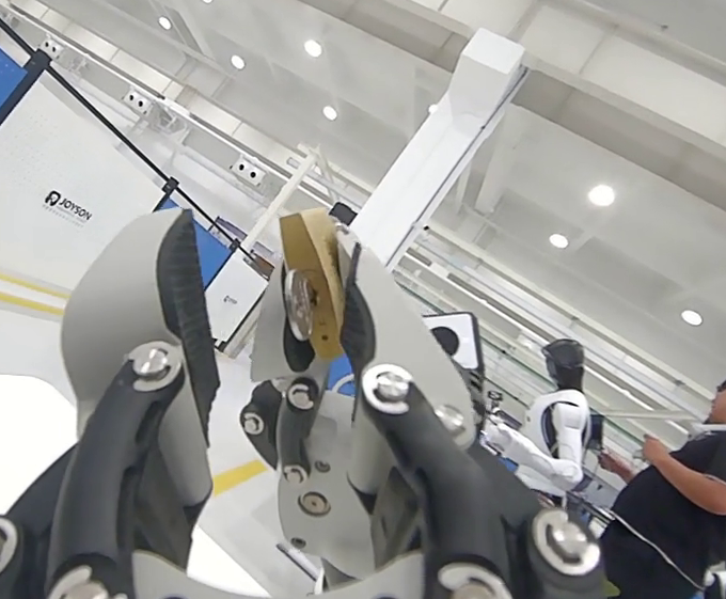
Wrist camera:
More than 20 feet between the camera and the surface at x=74, y=245? Return a boolean.
false
Which is the closer of the two, the surface at x=214, y=198 or the surface at x=238, y=548?
surface at x=238, y=548
Is the surface at x=59, y=82 out past 10 feet from the camera? Return a boolean.
false
quick check: the surface at x=235, y=527 or the surface at x=132, y=111 closer to cam?
surface at x=235, y=527
Please tell me the depth of the surface at x=525, y=353 as seen from the camera. (Unit: feet) Number only.
22.6
